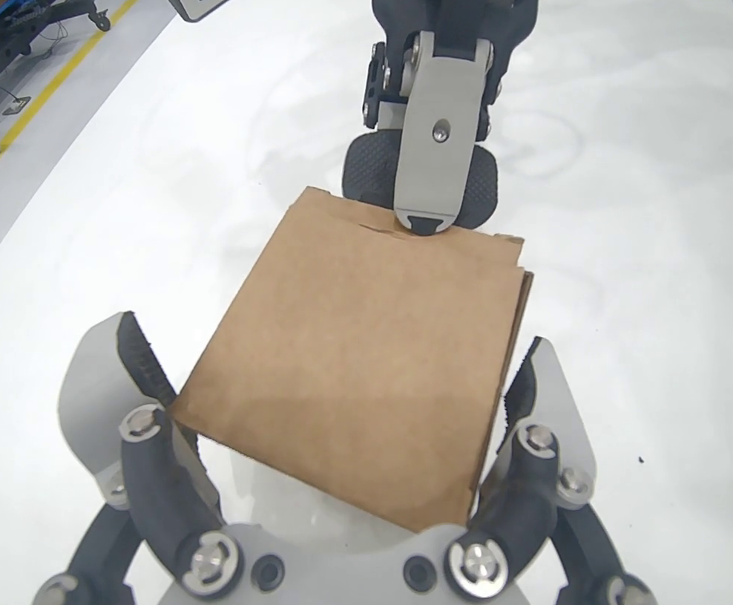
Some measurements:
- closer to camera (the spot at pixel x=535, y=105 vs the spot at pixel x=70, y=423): the spot at pixel x=70, y=423
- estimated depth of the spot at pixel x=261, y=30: 344mm
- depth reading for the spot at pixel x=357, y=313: 104mm
